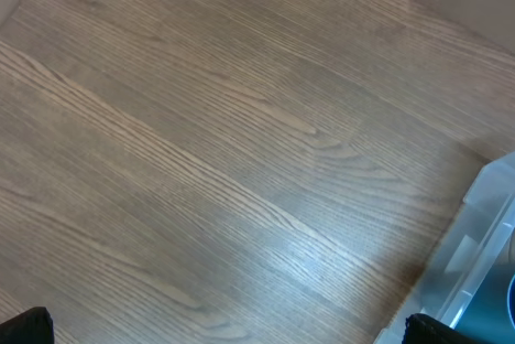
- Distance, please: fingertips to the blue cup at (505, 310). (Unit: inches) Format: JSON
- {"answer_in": 12.5}
